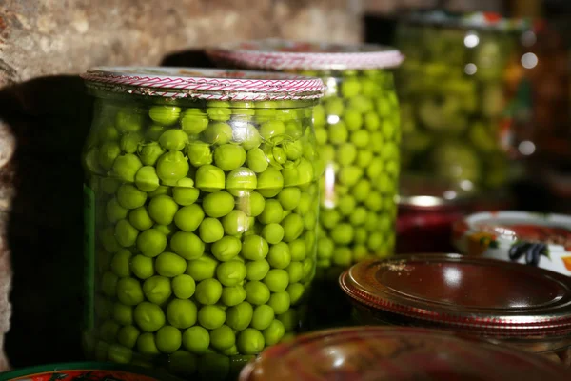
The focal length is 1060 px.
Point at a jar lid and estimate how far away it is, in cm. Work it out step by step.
Location: (204, 84)
Edges: (82, 76), (324, 90)
Span in the image = √((324 - 82)² + (90 - 76)²) = 242 px
True span ≈ 8.7 cm
Depth = focal length × true span / span in the image = 1060 × 8.7 / 242 = 38.1 cm
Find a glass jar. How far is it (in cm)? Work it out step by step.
Location: (344, 150)
Edges: (326, 45), (346, 316)
Span in the image = √((346 - 326)² + (316 - 45)²) = 272 px
True span ≈ 11.9 cm
Depth = focal length × true span / span in the image = 1060 × 11.9 / 272 = 46.4 cm
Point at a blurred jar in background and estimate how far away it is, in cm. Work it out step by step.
Location: (457, 95)
Edges: (453, 15), (462, 183)
Span in the image = √((462 - 453)² + (183 - 15)²) = 168 px
True span ≈ 9.7 cm
Depth = focal length × true span / span in the image = 1060 × 9.7 / 168 = 61.2 cm
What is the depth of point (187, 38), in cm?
50.4
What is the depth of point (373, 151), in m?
0.468
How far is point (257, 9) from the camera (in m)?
0.553
